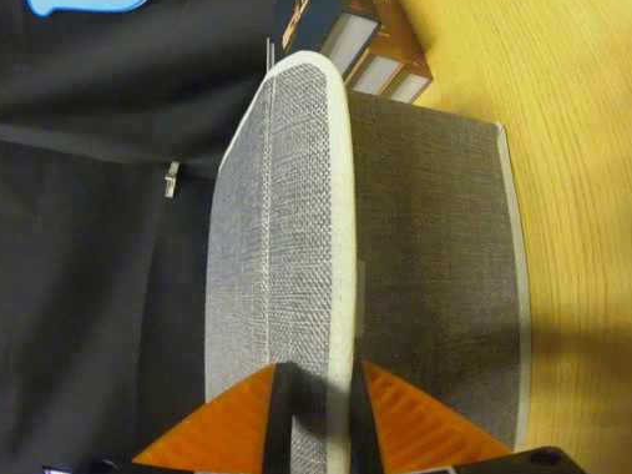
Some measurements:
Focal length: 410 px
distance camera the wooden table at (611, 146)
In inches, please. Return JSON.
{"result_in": 7.8}
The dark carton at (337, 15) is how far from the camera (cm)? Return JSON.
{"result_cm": 29.3}
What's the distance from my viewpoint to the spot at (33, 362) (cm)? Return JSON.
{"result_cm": 83.8}
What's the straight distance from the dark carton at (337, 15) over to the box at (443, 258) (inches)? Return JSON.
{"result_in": 9.5}
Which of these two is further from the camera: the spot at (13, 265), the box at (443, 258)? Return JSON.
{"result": "spot at (13, 265)"}
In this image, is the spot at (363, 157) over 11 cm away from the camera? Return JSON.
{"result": true}
